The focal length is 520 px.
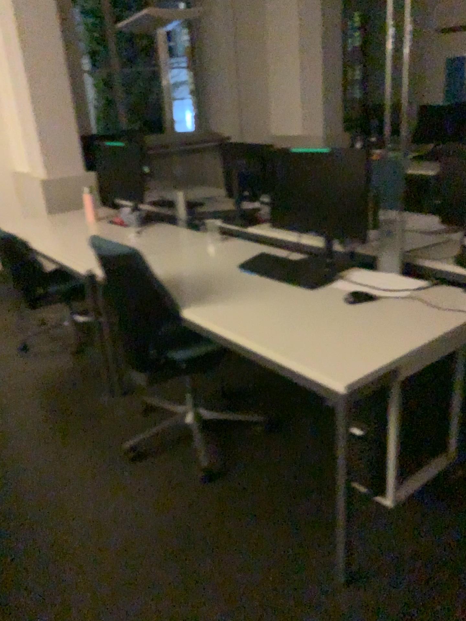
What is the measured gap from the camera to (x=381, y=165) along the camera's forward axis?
332cm

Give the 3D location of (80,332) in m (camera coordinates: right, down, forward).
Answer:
(-1.03, 0.19, 3.54)

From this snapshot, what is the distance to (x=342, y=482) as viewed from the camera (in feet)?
5.70

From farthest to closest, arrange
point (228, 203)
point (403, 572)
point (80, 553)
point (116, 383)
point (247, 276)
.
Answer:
point (228, 203), point (116, 383), point (247, 276), point (80, 553), point (403, 572)

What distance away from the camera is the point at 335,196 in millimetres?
2102

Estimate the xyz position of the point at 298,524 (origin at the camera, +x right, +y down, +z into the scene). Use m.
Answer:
(0.24, 0.80, 1.89)

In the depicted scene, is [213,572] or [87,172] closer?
[213,572]

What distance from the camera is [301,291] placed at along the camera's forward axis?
2.05 meters

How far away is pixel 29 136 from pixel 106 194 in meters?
1.05

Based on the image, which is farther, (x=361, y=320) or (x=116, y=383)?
(x=116, y=383)

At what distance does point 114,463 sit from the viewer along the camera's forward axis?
90.0 inches

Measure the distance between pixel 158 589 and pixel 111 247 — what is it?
1.16 meters

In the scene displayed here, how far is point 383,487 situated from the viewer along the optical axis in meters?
1.75

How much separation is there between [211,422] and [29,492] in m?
0.83

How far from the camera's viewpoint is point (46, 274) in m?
3.45

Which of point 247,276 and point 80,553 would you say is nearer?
point 80,553

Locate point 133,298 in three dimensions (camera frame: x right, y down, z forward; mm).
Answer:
(-366, -20, 1945)

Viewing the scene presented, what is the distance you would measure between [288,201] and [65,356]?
180cm

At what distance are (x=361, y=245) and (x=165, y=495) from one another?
1269mm

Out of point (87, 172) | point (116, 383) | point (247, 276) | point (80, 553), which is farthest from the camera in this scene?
point (87, 172)

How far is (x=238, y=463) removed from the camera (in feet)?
7.29

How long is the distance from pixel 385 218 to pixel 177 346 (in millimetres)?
1332

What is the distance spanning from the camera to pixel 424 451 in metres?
1.85
